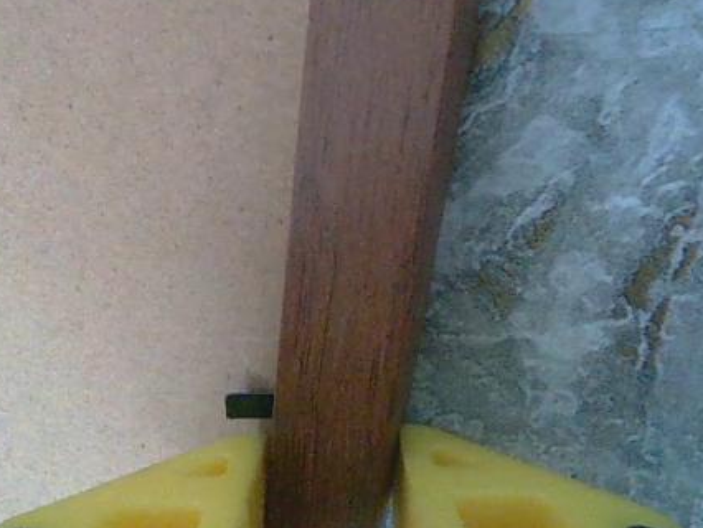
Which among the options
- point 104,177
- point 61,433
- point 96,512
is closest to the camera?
point 96,512

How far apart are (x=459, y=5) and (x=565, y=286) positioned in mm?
37

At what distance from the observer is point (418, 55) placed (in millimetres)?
64

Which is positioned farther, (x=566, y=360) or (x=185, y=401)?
(x=185, y=401)

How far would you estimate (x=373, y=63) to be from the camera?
66mm

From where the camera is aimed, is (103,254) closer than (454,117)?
No

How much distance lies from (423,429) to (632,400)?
1.07 inches

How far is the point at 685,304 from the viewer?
0.078 metres

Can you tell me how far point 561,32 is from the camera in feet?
0.231

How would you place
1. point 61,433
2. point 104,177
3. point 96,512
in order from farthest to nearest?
1. point 61,433
2. point 104,177
3. point 96,512

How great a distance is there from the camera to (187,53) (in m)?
0.081

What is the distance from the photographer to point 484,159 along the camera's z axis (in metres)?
0.078

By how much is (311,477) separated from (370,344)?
0.072ft

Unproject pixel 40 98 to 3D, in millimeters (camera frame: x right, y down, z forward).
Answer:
(-46, -24, 91)

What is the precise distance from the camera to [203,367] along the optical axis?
102 mm

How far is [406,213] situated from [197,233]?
0.037m

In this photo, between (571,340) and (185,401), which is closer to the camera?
(571,340)

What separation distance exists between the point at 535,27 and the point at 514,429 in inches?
2.08

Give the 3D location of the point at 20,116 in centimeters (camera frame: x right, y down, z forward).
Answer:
(-5.0, -2.2, 9.4)

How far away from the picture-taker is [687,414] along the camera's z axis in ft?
0.272

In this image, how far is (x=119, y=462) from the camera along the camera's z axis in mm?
116

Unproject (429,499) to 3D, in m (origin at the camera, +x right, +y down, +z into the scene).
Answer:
(0.008, 0.025, 0.072)

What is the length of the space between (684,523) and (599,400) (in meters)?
0.021
